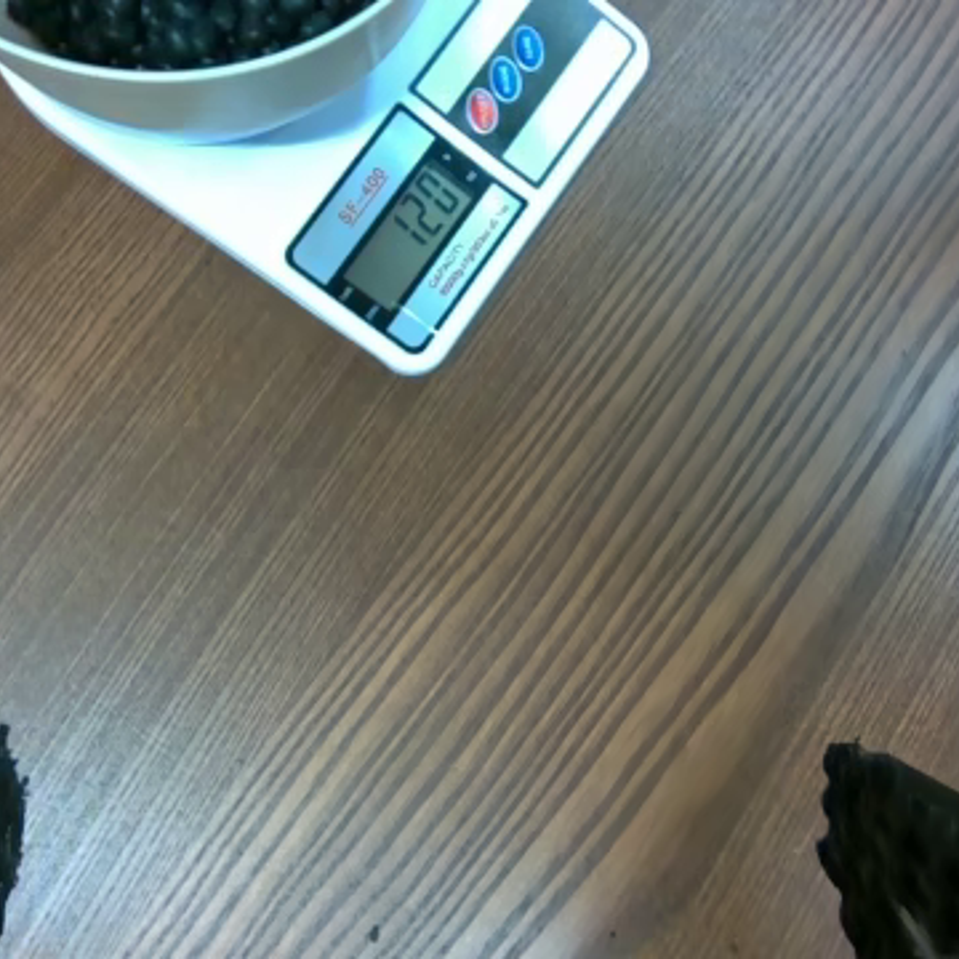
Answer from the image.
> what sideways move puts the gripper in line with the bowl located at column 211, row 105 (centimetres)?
5.8 centimetres left
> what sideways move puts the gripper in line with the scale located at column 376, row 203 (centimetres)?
2.2 centimetres left
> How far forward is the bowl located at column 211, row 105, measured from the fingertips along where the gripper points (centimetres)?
About 16.6 centimetres
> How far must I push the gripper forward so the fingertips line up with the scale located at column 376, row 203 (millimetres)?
About 226 millimetres
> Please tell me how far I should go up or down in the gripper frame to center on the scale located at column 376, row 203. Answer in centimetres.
2.9 centimetres up
